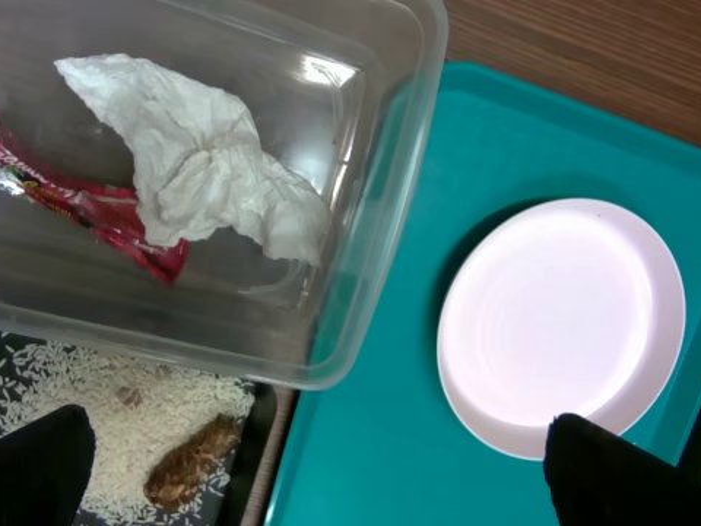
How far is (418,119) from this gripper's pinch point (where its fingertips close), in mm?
153

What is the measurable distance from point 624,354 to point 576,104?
0.618ft

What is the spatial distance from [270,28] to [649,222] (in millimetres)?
301

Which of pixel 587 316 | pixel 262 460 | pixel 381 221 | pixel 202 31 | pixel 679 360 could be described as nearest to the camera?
pixel 381 221

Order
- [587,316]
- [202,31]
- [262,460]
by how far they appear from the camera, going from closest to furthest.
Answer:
[202,31], [262,460], [587,316]

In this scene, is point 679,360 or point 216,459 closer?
point 216,459

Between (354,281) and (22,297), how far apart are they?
20.5 centimetres

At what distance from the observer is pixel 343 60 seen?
29.5cm

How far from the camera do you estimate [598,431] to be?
8.5cm

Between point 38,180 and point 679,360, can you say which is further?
point 679,360

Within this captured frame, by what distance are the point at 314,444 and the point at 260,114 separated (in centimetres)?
22.7

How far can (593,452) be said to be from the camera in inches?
3.26

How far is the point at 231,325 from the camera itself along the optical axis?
1.005ft

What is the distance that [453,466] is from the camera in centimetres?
35.9

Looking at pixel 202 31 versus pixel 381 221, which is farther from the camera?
pixel 202 31

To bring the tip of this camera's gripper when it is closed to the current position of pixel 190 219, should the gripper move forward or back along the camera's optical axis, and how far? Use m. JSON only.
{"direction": "forward", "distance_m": 0.171}

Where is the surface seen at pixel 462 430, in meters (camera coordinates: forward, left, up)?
(0.356, -0.082, -0.124)

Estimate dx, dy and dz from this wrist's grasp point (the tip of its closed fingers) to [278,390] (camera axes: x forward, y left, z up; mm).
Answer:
(225, 42, -53)

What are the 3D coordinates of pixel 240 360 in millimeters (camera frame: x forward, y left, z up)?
(214, 51, -44)

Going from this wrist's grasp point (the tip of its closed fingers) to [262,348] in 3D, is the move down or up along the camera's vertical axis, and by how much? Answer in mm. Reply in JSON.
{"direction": "down", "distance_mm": 23}

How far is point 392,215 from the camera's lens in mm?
213

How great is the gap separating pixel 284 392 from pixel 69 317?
143 millimetres

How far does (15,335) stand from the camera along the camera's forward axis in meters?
0.279

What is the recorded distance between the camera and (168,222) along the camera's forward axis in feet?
0.859

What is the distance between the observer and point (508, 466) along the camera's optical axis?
36.9 centimetres

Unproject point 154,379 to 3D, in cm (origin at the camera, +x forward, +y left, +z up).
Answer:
(30.0, 12.8, -7.6)

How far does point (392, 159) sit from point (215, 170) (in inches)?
4.07
